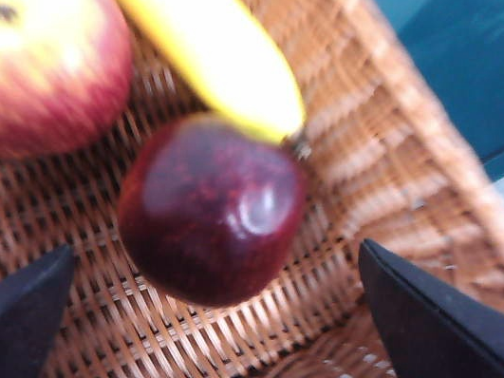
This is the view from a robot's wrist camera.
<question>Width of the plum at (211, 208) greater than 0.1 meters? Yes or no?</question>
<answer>no</answer>
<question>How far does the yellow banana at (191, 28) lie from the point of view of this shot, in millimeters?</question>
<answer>161 millimeters</answer>
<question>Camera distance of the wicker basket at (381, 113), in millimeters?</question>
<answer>156 millimeters</answer>
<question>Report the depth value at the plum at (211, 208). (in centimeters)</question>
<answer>12.4 centimeters</answer>
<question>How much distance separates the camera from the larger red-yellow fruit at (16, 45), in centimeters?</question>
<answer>12.5 centimeters</answer>
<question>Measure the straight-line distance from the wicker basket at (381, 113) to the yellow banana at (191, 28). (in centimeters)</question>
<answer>7.6 centimeters</answer>
